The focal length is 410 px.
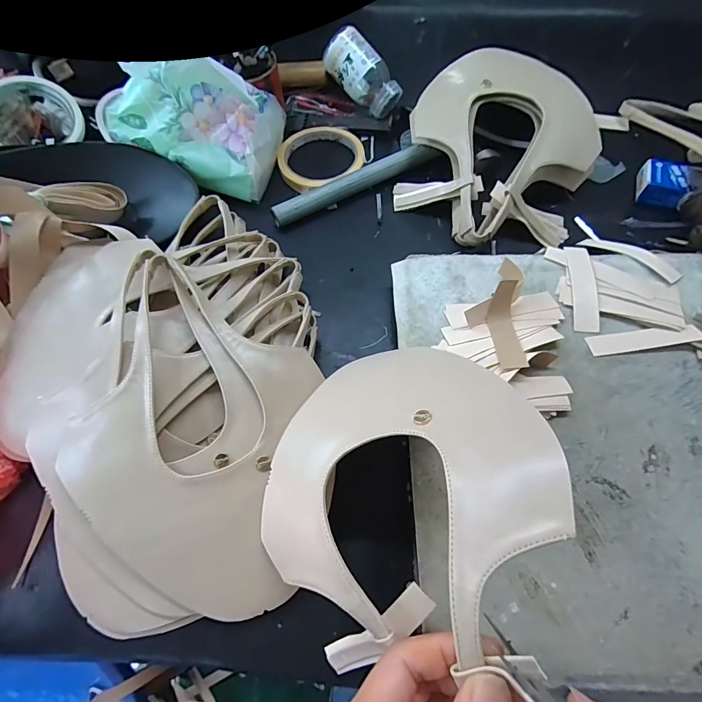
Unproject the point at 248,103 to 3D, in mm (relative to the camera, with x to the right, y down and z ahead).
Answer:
(-94, -228, 376)

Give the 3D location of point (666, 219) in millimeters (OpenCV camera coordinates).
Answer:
(311, -130, 404)

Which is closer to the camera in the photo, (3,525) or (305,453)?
(305,453)

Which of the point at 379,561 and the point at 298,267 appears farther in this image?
the point at 298,267

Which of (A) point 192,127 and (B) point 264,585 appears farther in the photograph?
(A) point 192,127

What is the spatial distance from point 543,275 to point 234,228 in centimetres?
27.5

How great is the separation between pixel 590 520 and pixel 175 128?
462 mm

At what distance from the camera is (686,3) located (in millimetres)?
461

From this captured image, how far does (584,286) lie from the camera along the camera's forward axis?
33.1cm

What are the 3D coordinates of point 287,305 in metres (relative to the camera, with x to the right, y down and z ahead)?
(-0.052, -0.037, 0.334)

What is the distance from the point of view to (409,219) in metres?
0.412

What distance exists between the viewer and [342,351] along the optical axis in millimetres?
348

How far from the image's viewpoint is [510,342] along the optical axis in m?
0.305

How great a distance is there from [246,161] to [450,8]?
30.4 cm

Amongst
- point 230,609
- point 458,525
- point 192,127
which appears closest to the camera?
point 458,525

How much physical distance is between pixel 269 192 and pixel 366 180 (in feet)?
0.339

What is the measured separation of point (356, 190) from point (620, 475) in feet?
1.096

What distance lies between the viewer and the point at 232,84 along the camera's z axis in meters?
0.367

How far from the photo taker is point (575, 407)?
292 millimetres

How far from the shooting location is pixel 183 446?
0.909 ft

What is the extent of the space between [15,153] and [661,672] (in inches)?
24.59

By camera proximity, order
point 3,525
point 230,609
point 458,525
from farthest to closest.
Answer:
1. point 3,525
2. point 230,609
3. point 458,525

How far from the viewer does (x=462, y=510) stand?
184mm
